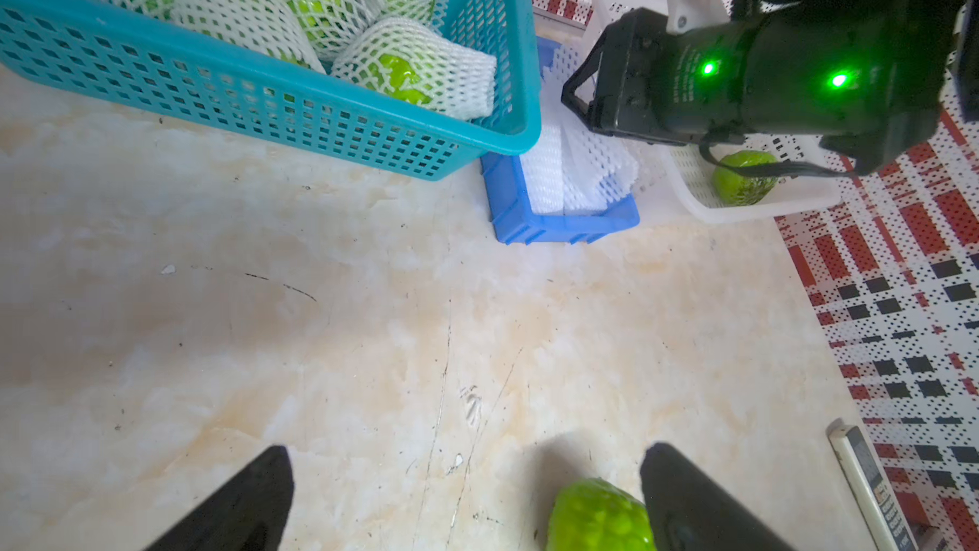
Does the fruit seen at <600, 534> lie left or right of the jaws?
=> Right
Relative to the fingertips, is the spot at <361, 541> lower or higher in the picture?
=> Lower
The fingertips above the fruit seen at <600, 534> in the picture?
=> Yes
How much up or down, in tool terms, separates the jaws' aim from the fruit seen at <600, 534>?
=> Down 15.5 centimeters
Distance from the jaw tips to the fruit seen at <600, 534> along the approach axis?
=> Around 6.6 centimeters
